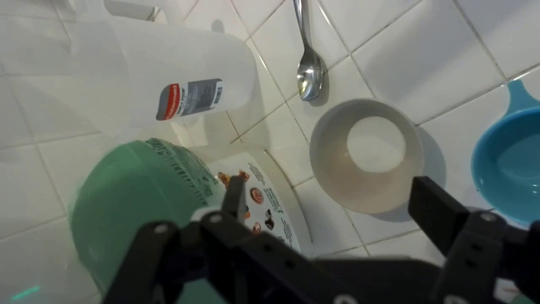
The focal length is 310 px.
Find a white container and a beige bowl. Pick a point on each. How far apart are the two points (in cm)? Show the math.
White container: pixel (163, 72), depth ≈ 33.2 cm
Beige bowl: pixel (370, 192), depth ≈ 37.8 cm
Gap in the image plane ≈ 27.2 cm
Depth gap = 37.8 − 33.2 = 4.6 cm
Total distance = √(gap in the image plane² + depth gap²) = √(27.2² + 4.6²) = 27.6 cm
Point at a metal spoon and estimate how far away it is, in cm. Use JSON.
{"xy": [310, 66], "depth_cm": 39.0}
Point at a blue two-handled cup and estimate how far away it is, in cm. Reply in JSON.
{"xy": [505, 163], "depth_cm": 30.3}
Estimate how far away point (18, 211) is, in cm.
38.9
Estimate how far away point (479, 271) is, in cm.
8.1
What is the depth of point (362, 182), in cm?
38.9
